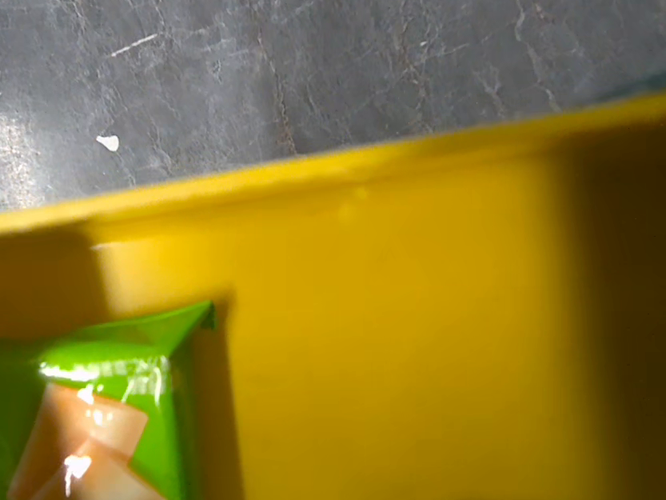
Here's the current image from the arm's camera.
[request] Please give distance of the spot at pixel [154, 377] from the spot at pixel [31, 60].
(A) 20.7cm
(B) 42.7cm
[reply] A
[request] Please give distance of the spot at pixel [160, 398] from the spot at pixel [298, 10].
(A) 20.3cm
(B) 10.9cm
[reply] A
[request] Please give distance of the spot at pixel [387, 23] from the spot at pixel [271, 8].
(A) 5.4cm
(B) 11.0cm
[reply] A
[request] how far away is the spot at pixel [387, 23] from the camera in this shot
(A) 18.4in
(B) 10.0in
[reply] B
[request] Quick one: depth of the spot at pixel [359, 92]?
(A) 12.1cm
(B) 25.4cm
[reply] B
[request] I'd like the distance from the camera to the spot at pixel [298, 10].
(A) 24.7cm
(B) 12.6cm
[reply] A
